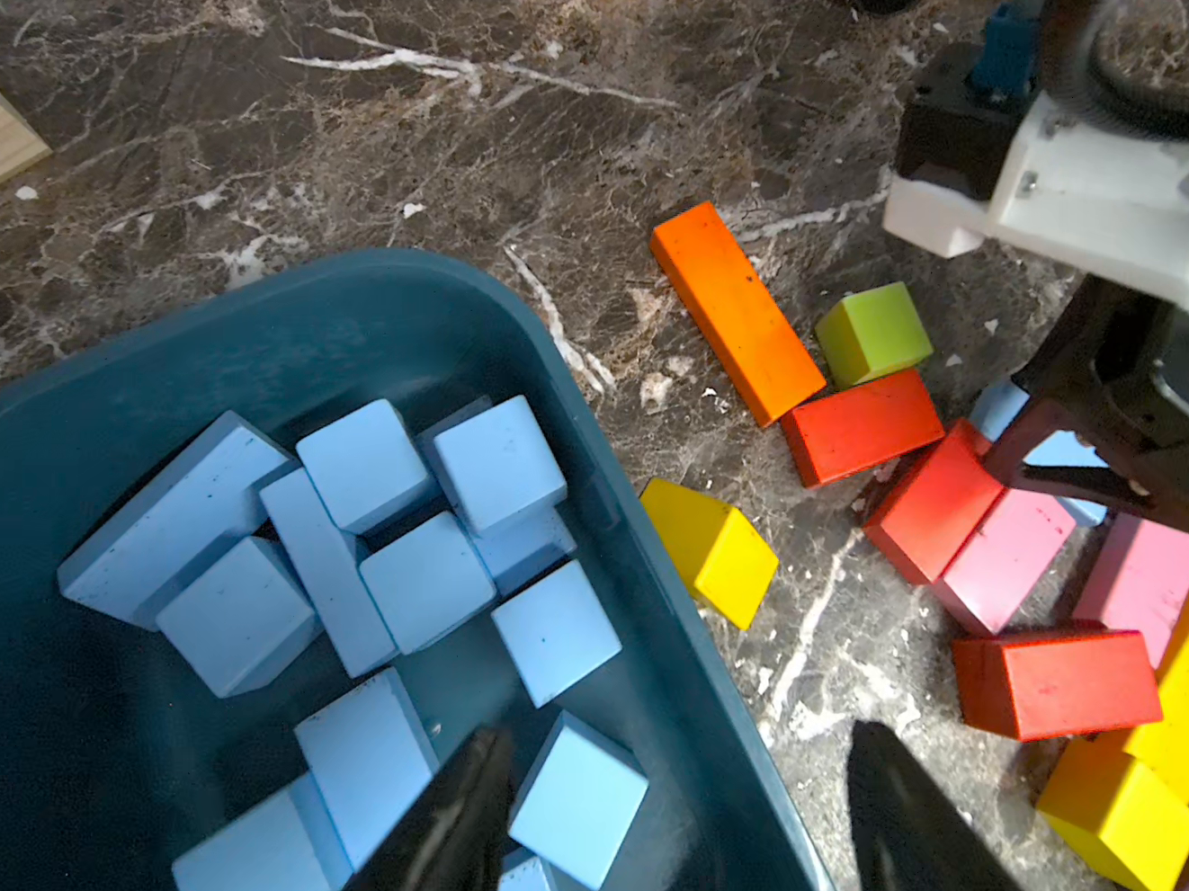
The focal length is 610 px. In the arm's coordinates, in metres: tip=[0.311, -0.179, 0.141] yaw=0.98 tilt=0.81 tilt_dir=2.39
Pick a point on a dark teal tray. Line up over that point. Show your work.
Dark teal tray: pixel (6, 443)
Going straight down, the gripper lands at: (611, 682)
Error right in the image ~ -0.156 m
Error up in the image ~ 0.059 m
Image right, in the arm's axes = (cos(yaw), sin(yaw)) = (cos(0.98), sin(0.98)) = (0.557, 0.830)
Image up, in the arm's axes = (-sin(yaw), cos(yaw)) = (-0.830, 0.557)
Move = error right * image right + error up * image up = -0.156 * (0.557, 0.830) + 0.059 * (-0.830, 0.557) = (-0.136, -0.097) m
Goal = tip + move = (0.311, -0.179) + (-0.136, -0.097) = (0.175, -0.276) m
Length of the move = sqrt((-0.136)**2 + (-0.097)**2) = 0.167 m
Lined up before moving (within 0.02 m)? 0.167 >= 0.02, so no
